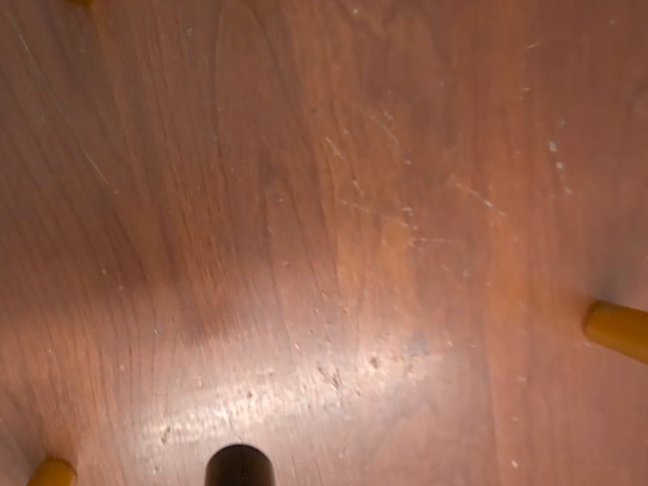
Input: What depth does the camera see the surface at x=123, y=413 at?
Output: 15.2 cm.
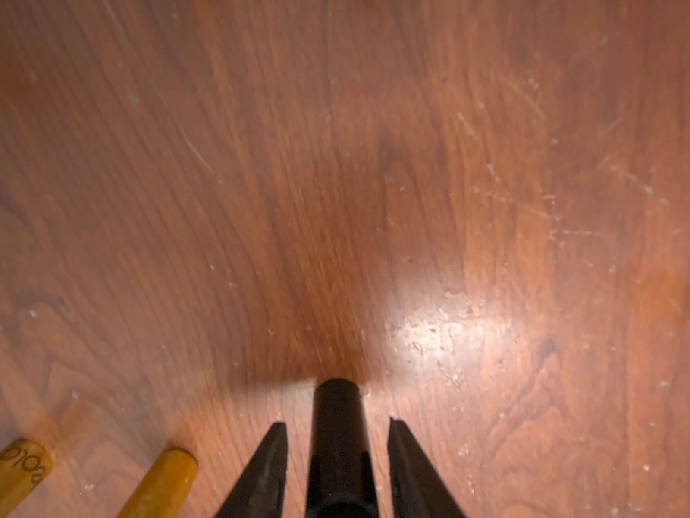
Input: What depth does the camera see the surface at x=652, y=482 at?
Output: 13.0 cm.
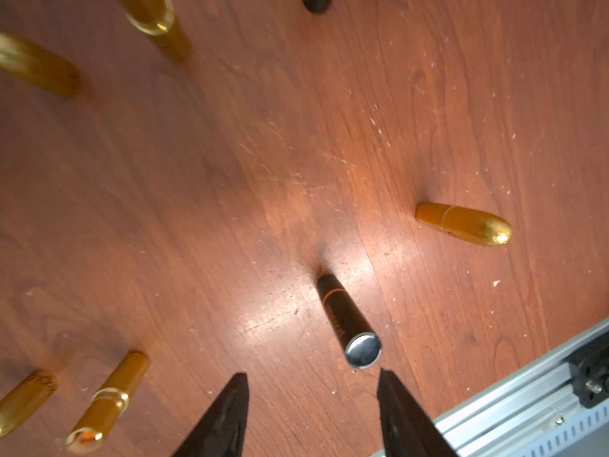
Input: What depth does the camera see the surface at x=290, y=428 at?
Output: 22.6 cm.
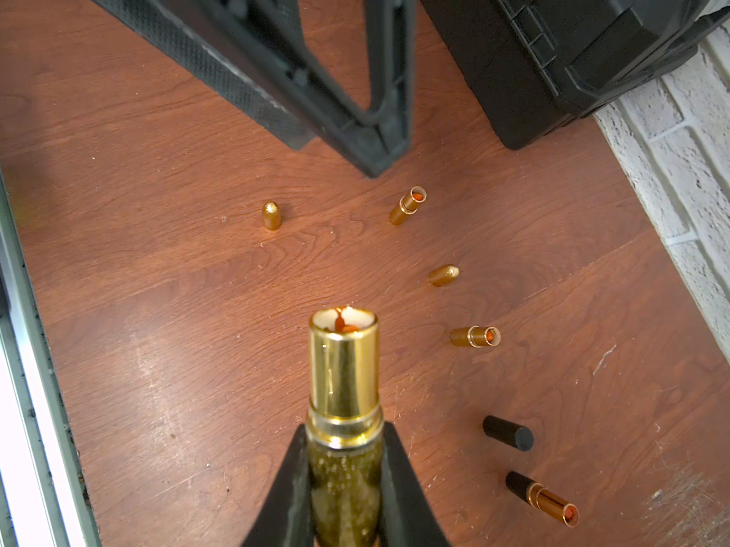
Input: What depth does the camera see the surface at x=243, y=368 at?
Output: 28.0 cm.
